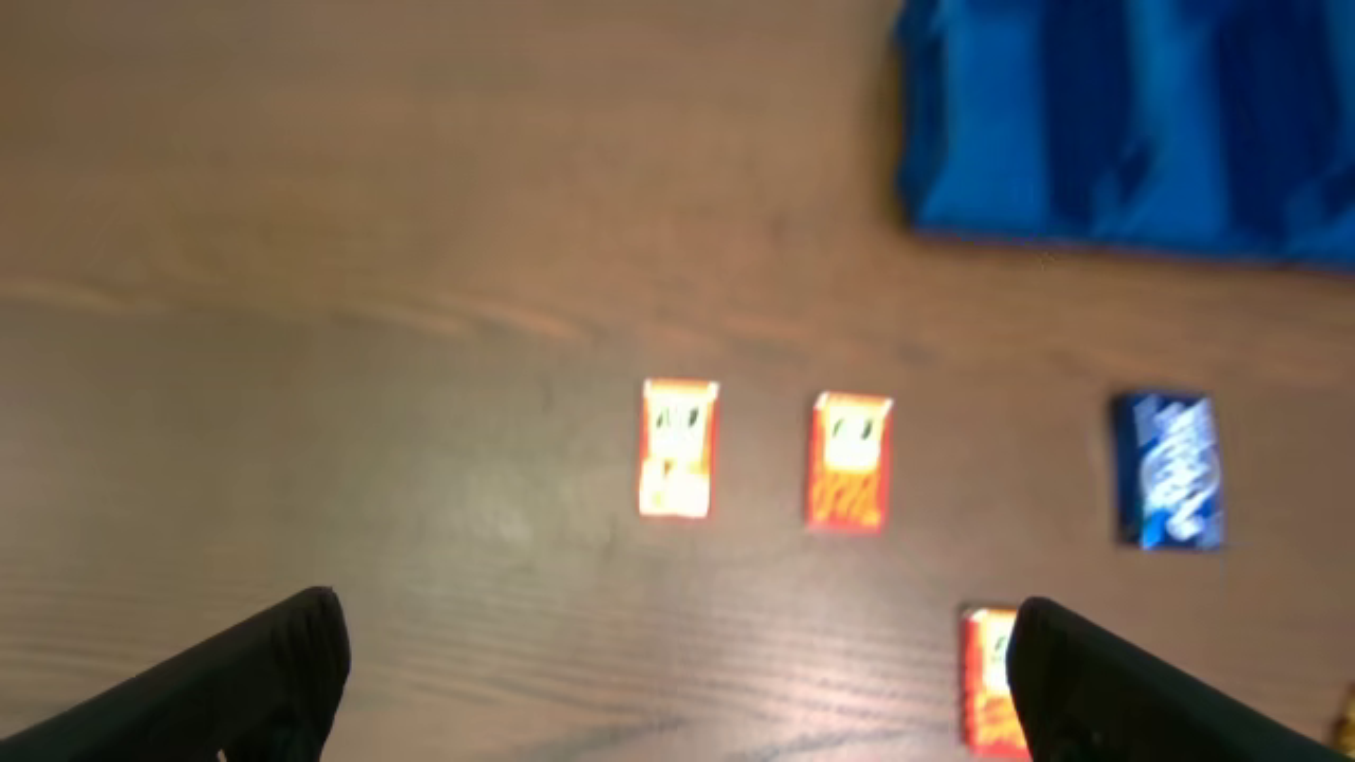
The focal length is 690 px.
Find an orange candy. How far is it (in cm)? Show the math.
Position in the image: (678, 449)
Edge pixels: (674, 515), (681, 379)
Size in the image = √((681 − 674)² + (515 − 379)²) = 136 px
Actual size ≈ 6.8 cm
Depth = focal length × actual size ÷ size in the image = 690 × 6.8 ÷ 136 = 34.5 cm
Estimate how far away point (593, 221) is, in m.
0.373
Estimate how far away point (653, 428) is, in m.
0.347
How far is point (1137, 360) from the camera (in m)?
0.359
